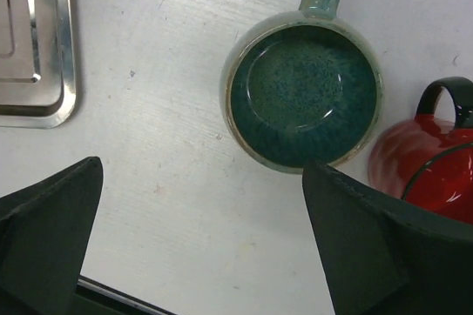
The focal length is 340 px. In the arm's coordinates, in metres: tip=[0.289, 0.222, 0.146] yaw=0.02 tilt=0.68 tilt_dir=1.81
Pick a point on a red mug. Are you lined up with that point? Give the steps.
Red mug: at (429, 162)
Going straight down, the gripper lands at: (235, 109)
Gap right in the picture ≈ 0.120 m
Gap up in the picture ≈ -0.012 m
Picture right, in the arm's axes = (cos(yaw), sin(yaw)) = (cos(0.02), sin(0.02)) = (1.000, 0.020)
Picture up, in the arm's axes = (-sin(yaw), cos(yaw)) = (-0.020, 1.000)
Move = gap right * picture right + gap up * picture up = 0.120 * (1.000, 0.020) + (-0.012) * (-0.020, 1.000) = (0.120, -0.010) m
New position = tip + move = (0.289, 0.222) + (0.120, -0.010) = (0.409, 0.212) m
Distance to move = sqrt(0.120^2 + (-0.010)^2) = 0.120 m
Lined up (within 0.02 m)? 0.120 >= 0.02, so no
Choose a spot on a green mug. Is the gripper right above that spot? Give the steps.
Green mug: at (301, 97)
Going straight down, the gripper lands at: (235, 109)
Gap right in the picture ≈ 0.053 m
Gap up in the picture ≈ 0.013 m
Picture right, in the arm's axes = (cos(yaw), sin(yaw)) = (cos(0.02), sin(0.02)) = (1.000, 0.020)
Picture up, in the arm's axes = (-sin(yaw), cos(yaw)) = (-0.020, 1.000)
Move = gap right * picture right + gap up * picture up = 0.053 * (1.000, 0.020) + 0.013 * (-0.020, 1.000) = (0.053, 0.014) m
New position = tip + move = (0.289, 0.222) + (0.053, 0.014) = (0.342, 0.236) m
Distance to move = sqrt(0.053^2 + 0.014^2) = 0.055 m
Lined up (within 0.02 m)? 0.055 >= 0.02, so no
